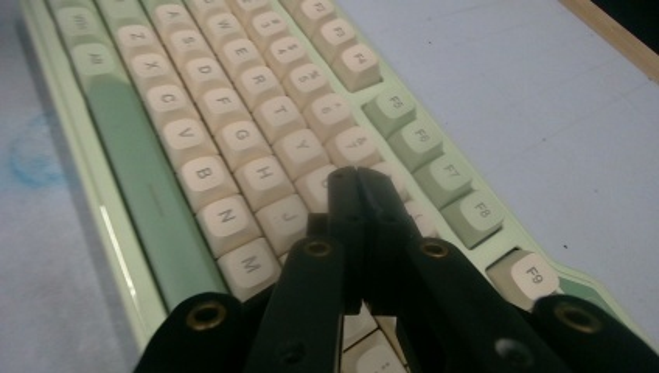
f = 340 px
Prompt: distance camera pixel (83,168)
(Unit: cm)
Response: 12.3 centimeters from the camera.

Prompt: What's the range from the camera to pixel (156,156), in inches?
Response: Looks like 4.8 inches.

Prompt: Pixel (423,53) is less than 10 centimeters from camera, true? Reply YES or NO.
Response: NO

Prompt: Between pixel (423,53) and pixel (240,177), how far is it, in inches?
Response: 6.6 inches or so.

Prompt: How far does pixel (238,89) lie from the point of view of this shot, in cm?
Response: Somewhere near 14.6 centimeters.

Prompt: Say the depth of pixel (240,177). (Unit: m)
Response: I'd say 0.125 meters.

